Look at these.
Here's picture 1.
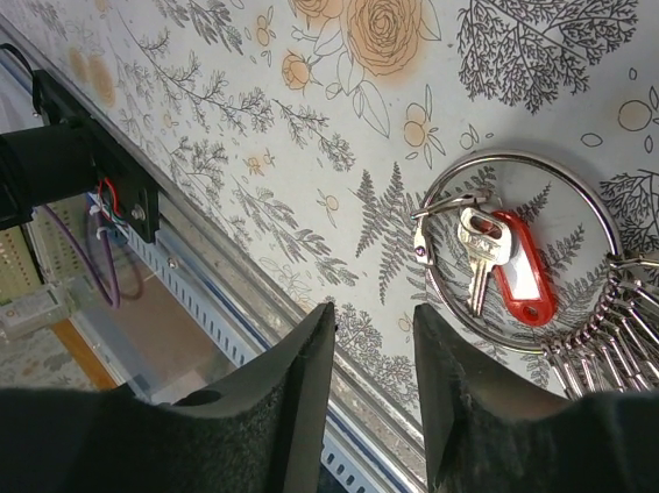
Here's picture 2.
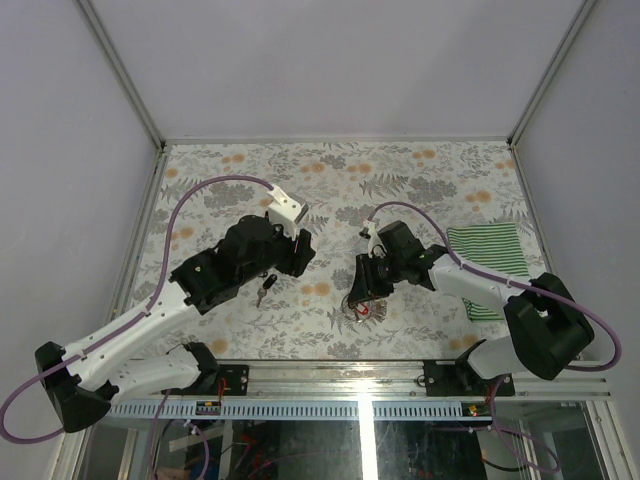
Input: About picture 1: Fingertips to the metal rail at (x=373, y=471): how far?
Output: Approx. 21.3 cm
